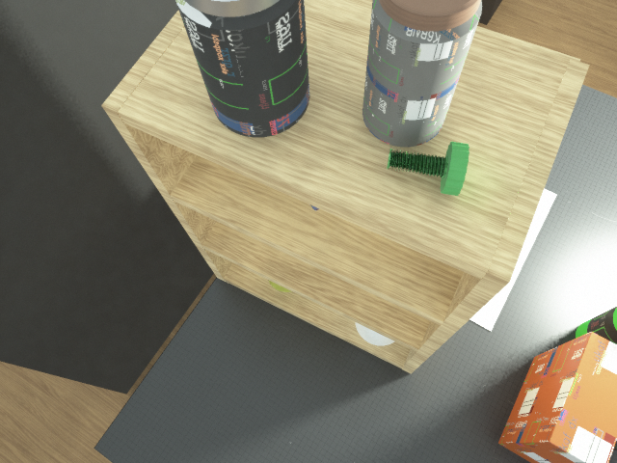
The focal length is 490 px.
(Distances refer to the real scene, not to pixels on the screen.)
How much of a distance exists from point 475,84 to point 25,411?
1.625m

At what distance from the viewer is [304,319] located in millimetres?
810

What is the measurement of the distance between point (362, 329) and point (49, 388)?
1.228 m

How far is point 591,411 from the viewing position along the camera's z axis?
57.1 centimetres

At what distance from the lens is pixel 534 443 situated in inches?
23.76

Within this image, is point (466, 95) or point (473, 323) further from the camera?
point (473, 323)

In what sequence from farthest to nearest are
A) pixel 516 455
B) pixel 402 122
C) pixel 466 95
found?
pixel 516 455 → pixel 466 95 → pixel 402 122

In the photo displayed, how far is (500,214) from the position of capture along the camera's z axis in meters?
0.367

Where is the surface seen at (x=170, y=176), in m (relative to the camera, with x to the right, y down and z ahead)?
(-0.151, -0.061, 0.541)

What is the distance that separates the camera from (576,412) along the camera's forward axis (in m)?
0.571

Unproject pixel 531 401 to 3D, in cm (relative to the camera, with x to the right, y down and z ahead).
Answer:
(30.8, 23.5, 68.3)

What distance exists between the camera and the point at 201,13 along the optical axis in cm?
29.5

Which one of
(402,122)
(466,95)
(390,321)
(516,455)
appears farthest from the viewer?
(516,455)

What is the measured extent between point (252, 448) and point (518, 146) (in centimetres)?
58.4

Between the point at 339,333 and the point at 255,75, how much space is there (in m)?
0.535

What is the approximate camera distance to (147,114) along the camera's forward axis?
418 millimetres

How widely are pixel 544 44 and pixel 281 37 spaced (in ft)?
6.663

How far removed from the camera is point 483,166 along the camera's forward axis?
1.260ft

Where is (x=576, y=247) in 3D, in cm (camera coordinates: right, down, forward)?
(45.8, 2.7, 84.7)

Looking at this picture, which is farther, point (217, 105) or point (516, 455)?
point (516, 455)

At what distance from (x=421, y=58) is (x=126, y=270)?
3.362ft

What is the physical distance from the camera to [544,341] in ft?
2.581

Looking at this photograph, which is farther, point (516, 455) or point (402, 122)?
point (516, 455)
